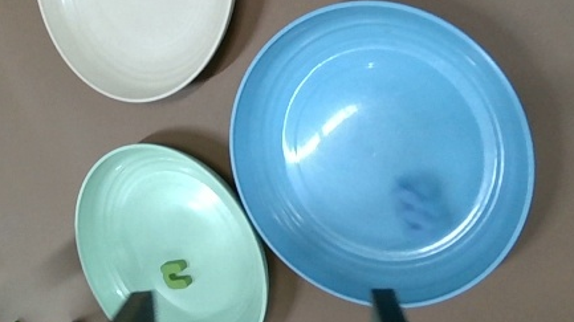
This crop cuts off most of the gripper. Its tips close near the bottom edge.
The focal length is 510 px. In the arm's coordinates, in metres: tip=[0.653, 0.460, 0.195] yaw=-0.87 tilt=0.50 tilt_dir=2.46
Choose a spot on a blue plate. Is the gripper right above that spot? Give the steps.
Blue plate: pixel (381, 142)
Spot straight below the gripper: (415, 162)
Offset right in the picture ≈ -0.024 m
Offset up in the picture ≈ 0.011 m
Picture right, in the arm's axes = (cos(yaw), sin(yaw)) = (cos(-0.87), sin(-0.87)) = (0.645, -0.764)
Picture up, in the arm's axes = (-sin(yaw), cos(yaw)) = (0.764, 0.645)
Move = offset right × picture right + offset up × picture up = -0.024 × (0.645, -0.764) + 0.011 × (0.764, 0.645) = (-0.007, 0.025) m
New position = tip + move = (0.653, 0.460) + (-0.007, 0.025) = (0.646, 0.485) m
Length of the move = √((-0.007)² + 0.025²) = 0.026 m
Lined up (within 0.02 m)? 0.026 ≥ 0.02, so no
